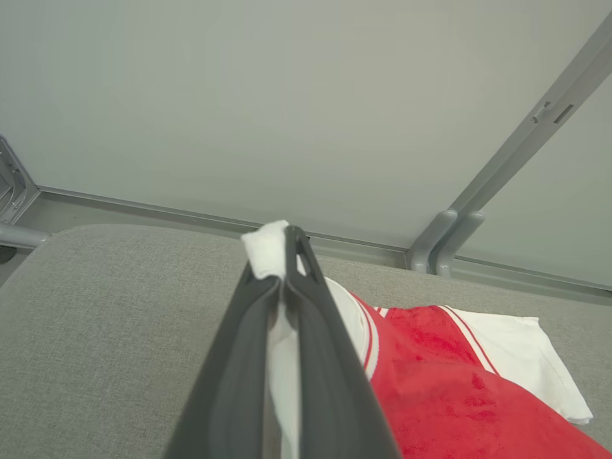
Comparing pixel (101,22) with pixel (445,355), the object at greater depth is pixel (101,22).
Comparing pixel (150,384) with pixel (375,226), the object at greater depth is pixel (375,226).
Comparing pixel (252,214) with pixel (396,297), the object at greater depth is pixel (252,214).
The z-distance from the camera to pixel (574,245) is 75.4 centimetres.
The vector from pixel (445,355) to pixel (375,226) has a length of 43.7 centimetres.
